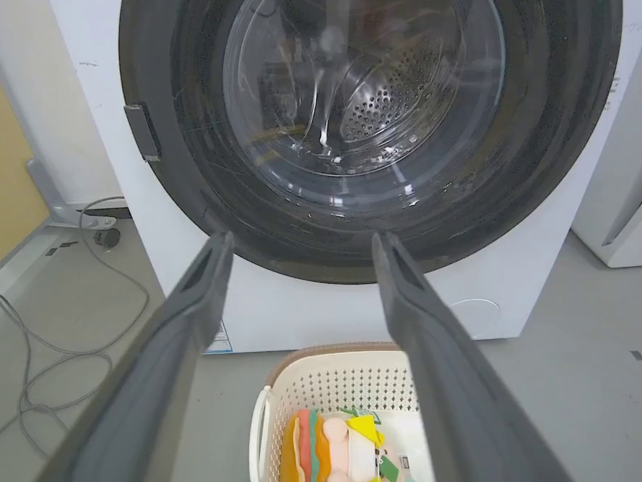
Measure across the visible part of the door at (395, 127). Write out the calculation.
Physical span ≈ 48.2 cm
Edge pixels: (131, 127), (595, 127)
Apparent span = 595 − 131 = 464 px
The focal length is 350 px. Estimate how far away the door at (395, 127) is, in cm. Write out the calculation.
Depth = focal length × physical span ÷ apparent span = 350 × 48.2 ÷ 464 = 36.4 cm
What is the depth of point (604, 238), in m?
0.772
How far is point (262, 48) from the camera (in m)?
0.378
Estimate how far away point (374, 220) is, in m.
0.460
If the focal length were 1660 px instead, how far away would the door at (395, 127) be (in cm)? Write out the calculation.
Depth = focal length × physical span ÷ apparent span = 1660 × 48.2 ÷ 464 = 172.4 cm
